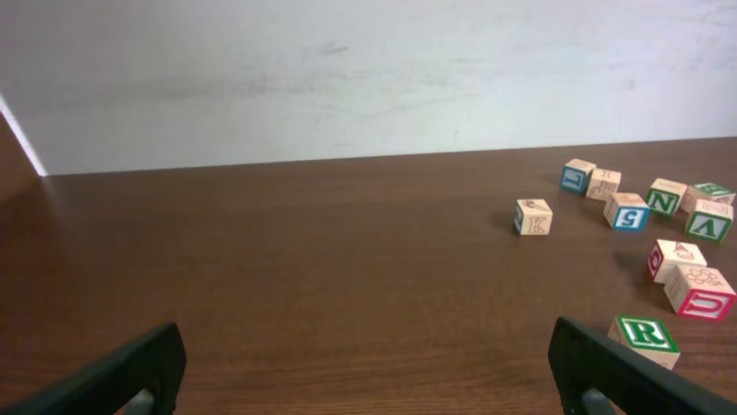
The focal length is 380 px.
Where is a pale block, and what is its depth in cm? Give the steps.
Location: (699, 293)
Opposite edges: (696, 317), (703, 268)
Size in pixels = sqrt((703 - 696)^2 + (317 - 268)^2) = 49 px
True size: about 4.1 cm
Distance from the camera = focal length * true size / size in pixels = 380 * 4.1 / 49 = 31.8 cm
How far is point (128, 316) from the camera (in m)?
0.339
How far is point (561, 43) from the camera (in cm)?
53.8
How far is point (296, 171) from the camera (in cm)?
59.1
